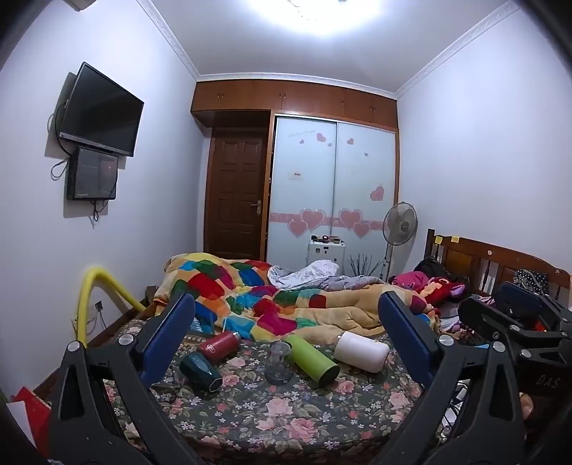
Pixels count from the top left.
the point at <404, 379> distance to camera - 47.3 centimetres
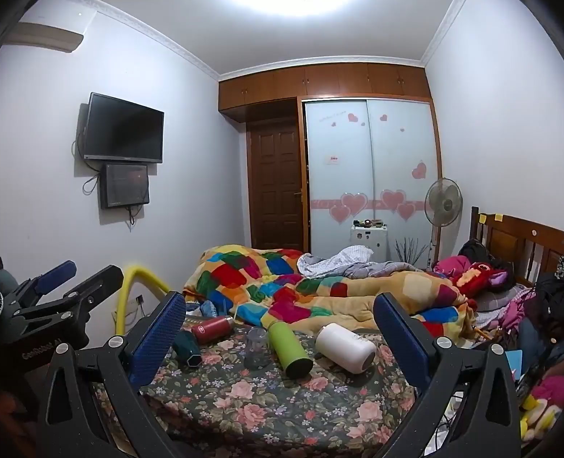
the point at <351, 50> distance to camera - 179.6 centimetres
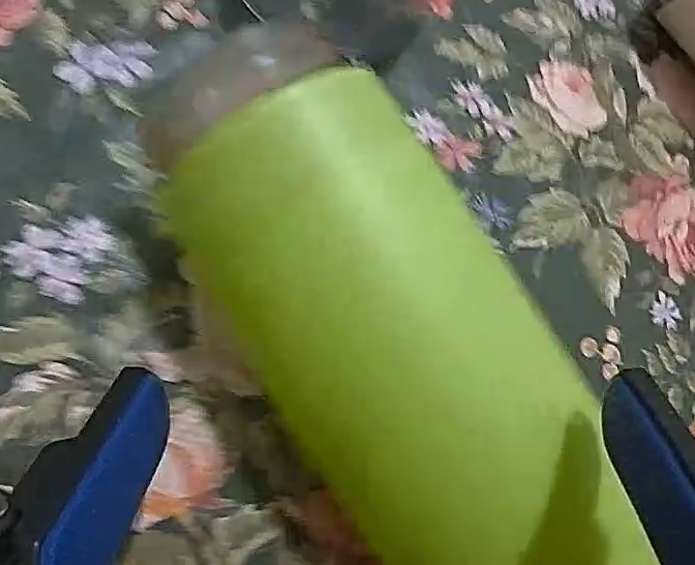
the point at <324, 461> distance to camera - 13.7 centimetres
